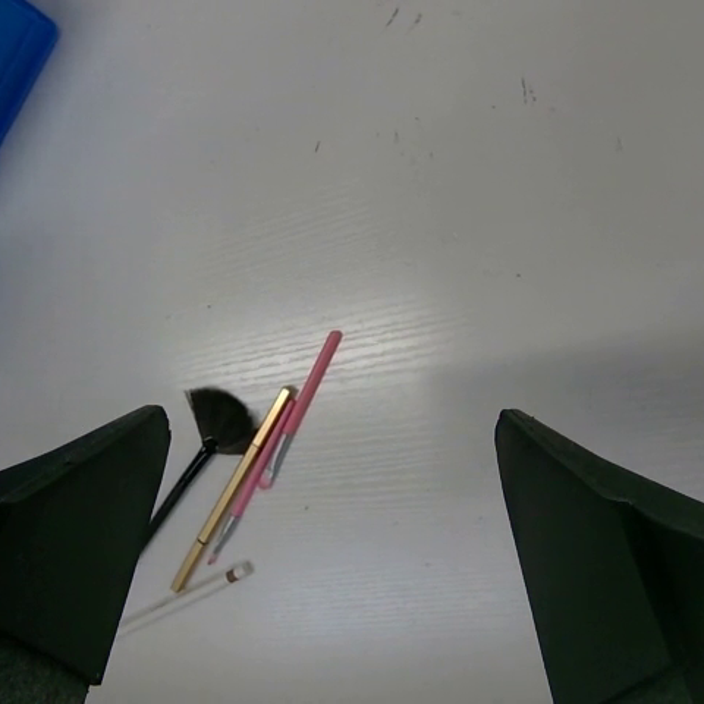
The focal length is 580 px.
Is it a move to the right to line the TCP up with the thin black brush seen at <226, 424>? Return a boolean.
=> False
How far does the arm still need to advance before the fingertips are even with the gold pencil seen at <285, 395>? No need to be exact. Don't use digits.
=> One hundred fourteen millimetres
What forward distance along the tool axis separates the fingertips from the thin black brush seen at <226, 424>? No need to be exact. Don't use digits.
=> One hundred seven millimetres
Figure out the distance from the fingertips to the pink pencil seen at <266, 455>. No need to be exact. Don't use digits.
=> Two hundred three millimetres
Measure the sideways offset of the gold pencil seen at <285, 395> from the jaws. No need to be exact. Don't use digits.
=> Left: thirty-four millimetres
